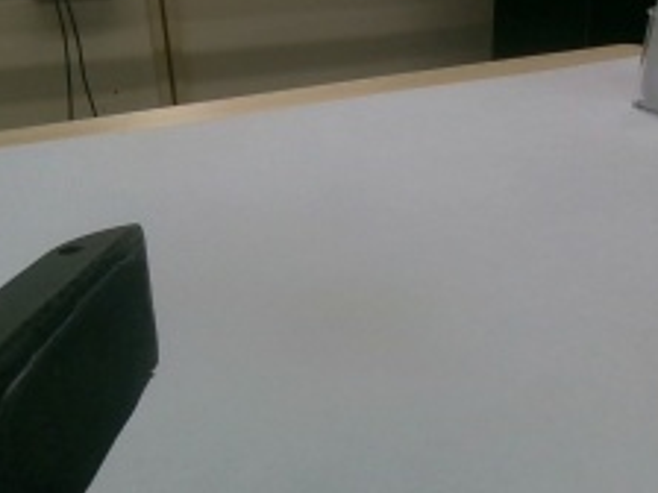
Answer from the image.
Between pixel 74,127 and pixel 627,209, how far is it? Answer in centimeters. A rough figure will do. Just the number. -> 39
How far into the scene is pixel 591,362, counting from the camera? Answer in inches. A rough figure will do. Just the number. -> 9
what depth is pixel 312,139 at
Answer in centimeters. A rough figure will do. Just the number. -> 41
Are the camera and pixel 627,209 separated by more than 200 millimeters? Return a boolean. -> True
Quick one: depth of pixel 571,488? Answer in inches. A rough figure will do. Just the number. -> 7
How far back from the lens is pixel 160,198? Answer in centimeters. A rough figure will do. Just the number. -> 34
